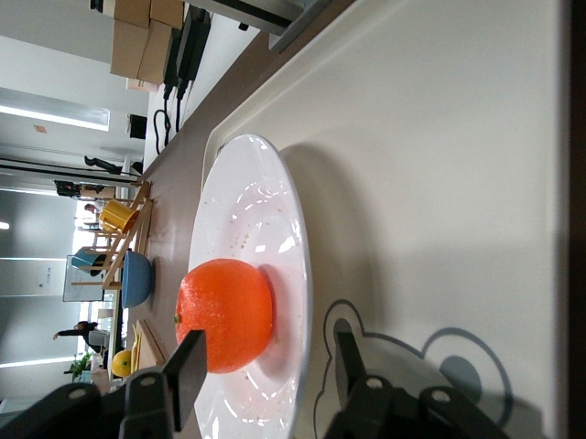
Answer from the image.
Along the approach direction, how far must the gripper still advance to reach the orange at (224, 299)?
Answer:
5.0 cm more.
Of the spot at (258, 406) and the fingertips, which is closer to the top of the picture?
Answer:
The fingertips are nearer the top of the picture than the spot at (258, 406).
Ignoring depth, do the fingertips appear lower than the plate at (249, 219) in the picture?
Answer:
Yes.
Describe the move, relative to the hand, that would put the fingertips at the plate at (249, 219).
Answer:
Go 2.3 cm left, 4.8 cm up and 11.5 cm forward.
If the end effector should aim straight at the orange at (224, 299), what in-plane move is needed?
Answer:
Slide 3.1 cm left and 0.7 cm up.
